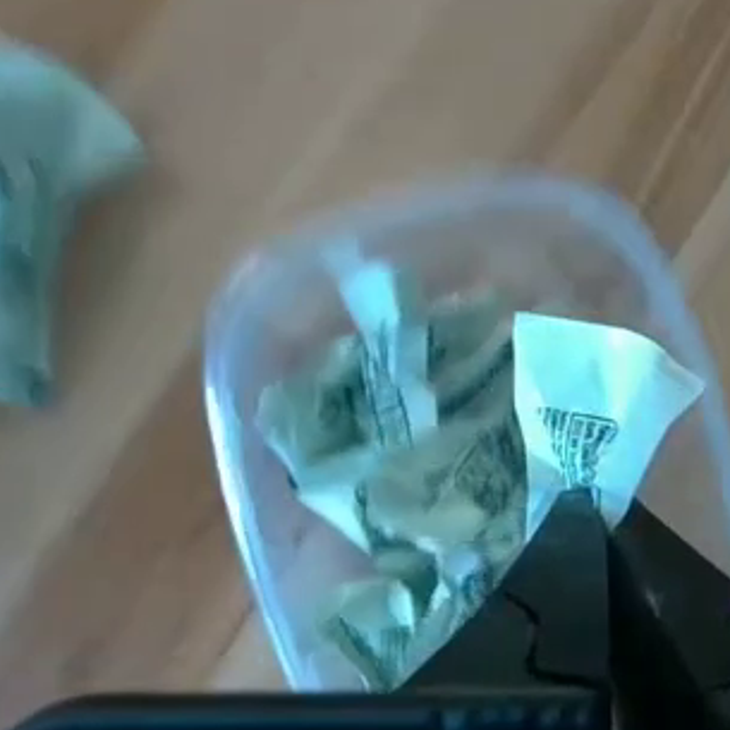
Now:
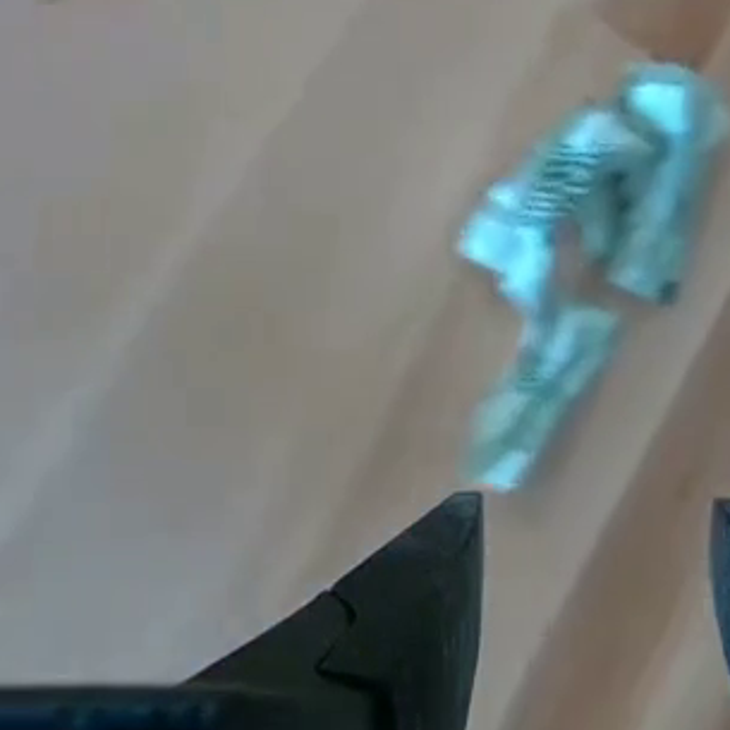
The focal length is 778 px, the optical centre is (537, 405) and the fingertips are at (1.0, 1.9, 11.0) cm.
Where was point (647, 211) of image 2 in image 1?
out of view
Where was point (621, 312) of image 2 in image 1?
out of view
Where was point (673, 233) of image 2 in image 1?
[4, 307]
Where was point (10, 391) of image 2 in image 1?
out of view
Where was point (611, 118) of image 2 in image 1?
out of view
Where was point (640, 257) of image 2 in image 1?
out of view
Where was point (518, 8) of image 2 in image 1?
out of view
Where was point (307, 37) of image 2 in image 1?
out of view
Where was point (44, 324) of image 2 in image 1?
out of view
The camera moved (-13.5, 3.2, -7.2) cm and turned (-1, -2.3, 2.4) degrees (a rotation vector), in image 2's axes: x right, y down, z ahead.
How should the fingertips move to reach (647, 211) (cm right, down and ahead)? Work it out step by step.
In image 1: out of view, so can't triangulate
Depth by eye ~ 21.7 cm
Right of the camera = (x - centre x) * depth / focal length = (647 - 537) * 21.7 / 778 = 3.1 cm
Down from the camera = (y - centre y) * depth / focal length = (211 - 405) * 21.7 / 778 = -5.4 cm
From the fingertips = (right, down, depth) - fingertips = (3.1, -5.4, 21.7) - (1.0, 1.9, 11.0) = (2.1, -7.3, 10.7) cm
Between the fingers? no
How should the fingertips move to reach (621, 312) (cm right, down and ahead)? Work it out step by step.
In image 1: out of view, so can't triangulate
Depth by eye ~ 22.8 cm
Right of the camera = (x - centre x) * depth / focal length = (621 - 537) * 22.8 / 778 = 2.5 cm
Down from the camera = (y - centre y) * depth / focal length = (312 - 405) * 22.8 / 778 = -2.7 cm
From the fingertips = (right, down, depth) - fingertips = (2.5, -2.7, 22.8) - (1.0, 1.9, 11.0) = (1.5, -4.6, 11.8) cm
Between the fingers? no
